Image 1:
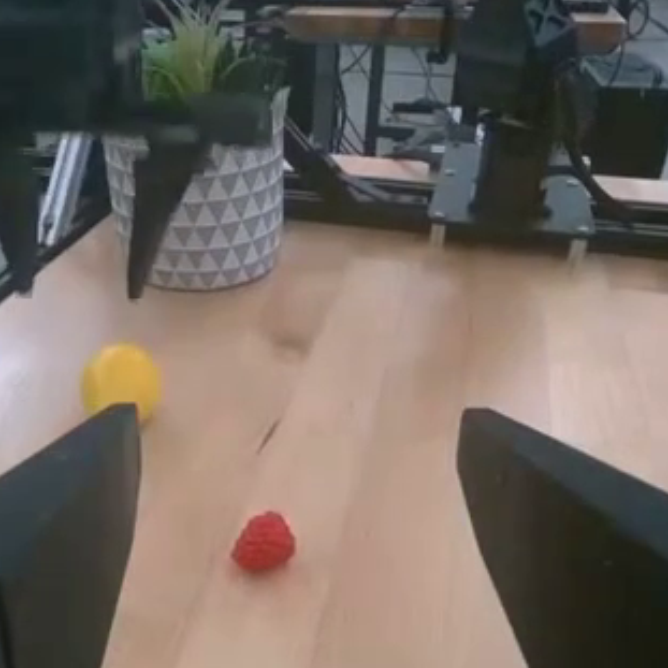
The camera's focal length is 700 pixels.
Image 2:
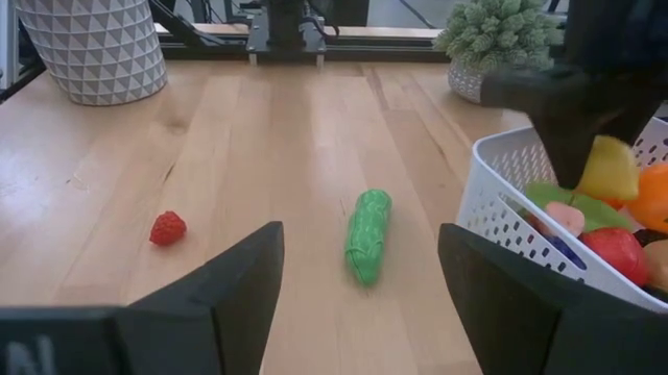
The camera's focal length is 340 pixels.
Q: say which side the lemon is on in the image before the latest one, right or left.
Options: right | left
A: left
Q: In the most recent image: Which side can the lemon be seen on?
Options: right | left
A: right
